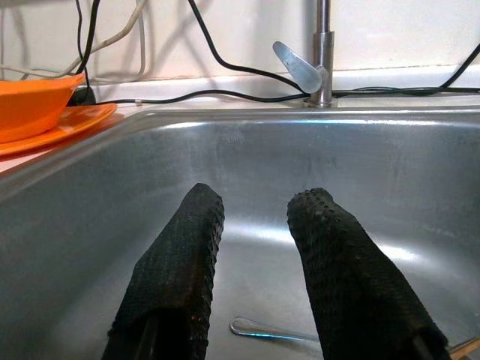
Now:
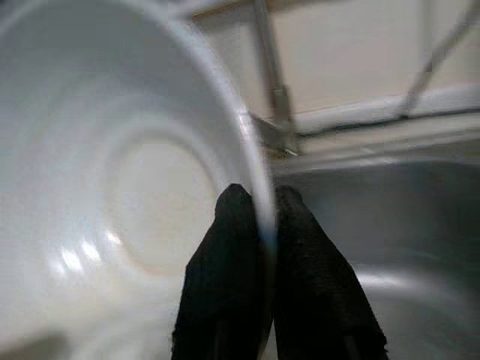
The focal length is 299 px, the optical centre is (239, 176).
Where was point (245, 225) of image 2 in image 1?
on the gripper
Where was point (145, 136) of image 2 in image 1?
out of view
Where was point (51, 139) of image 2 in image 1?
out of view
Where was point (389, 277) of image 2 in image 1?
[403, 247]
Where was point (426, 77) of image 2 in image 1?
out of view
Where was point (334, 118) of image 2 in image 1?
[373, 76]
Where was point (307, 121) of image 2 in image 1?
[343, 76]
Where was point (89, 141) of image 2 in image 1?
out of view
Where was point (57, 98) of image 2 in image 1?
out of view
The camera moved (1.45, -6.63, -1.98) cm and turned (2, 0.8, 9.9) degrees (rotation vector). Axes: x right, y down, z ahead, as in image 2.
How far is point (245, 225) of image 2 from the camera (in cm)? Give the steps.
Same point in image 1: it moves with the camera, so can't triangulate
Depth by eye ≈ 7.1 cm
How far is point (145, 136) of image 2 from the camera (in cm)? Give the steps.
Same point in image 1: out of view, so can't triangulate
Depth by eye ≈ 14.0 cm
